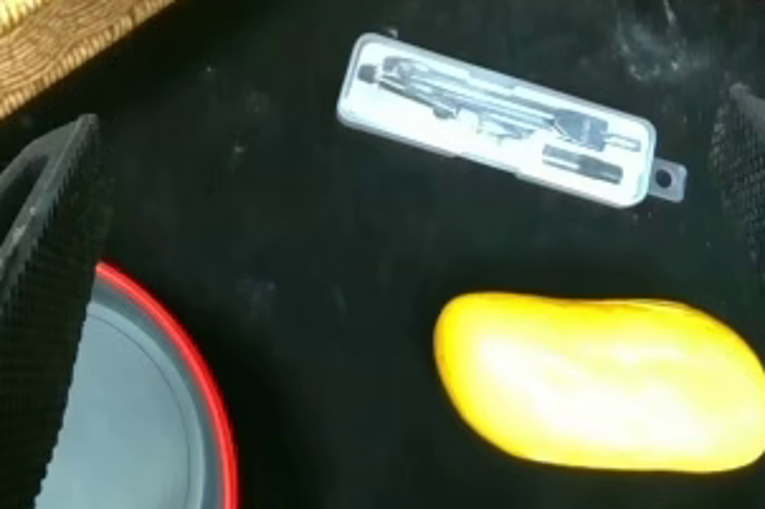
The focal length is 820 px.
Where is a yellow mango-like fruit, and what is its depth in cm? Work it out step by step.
Location: (599, 386)
Edge pixels: (601, 466), (609, 301)
Apparent size = sqrt((609 - 601)^2 + (466 - 301)^2) = 165 px
Actual size ≈ 5.4 cm
Depth = focal length * actual size / apparent size = 820 * 5.4 / 165 = 26.8 cm
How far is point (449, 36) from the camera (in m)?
0.34
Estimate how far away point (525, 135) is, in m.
0.32
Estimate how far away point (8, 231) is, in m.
0.09
